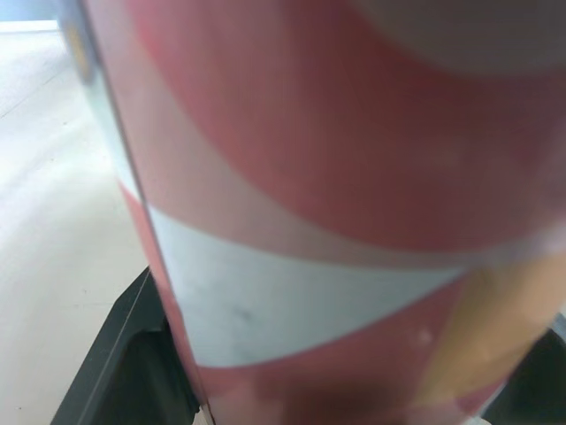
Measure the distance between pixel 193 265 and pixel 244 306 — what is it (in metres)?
0.011

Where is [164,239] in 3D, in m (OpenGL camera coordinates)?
(-0.022, -0.005, -0.062)

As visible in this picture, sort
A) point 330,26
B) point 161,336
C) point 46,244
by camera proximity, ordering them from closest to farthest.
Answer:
1. point 330,26
2. point 161,336
3. point 46,244

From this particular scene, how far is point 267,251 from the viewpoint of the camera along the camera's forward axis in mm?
56

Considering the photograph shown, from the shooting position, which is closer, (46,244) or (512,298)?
(512,298)

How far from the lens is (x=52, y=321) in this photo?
0.110 m

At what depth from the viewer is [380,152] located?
0.161ft

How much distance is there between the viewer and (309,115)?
48 mm

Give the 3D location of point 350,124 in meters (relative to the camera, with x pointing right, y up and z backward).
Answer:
(0.009, 0.012, -0.048)

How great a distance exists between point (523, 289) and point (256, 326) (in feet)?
0.161

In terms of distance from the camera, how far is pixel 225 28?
4.5cm

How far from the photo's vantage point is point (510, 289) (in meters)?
0.062

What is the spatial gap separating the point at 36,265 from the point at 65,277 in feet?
0.049

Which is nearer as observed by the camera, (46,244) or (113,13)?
(113,13)

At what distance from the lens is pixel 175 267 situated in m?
0.063

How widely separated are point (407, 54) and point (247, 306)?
1.80 inches

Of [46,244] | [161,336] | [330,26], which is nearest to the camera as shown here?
[330,26]

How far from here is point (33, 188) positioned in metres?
0.169

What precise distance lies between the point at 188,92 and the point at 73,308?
0.098 metres

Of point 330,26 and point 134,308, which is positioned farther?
point 134,308

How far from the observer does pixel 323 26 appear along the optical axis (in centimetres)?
4.4

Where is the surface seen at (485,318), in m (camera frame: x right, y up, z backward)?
(0.036, -0.020, -0.063)
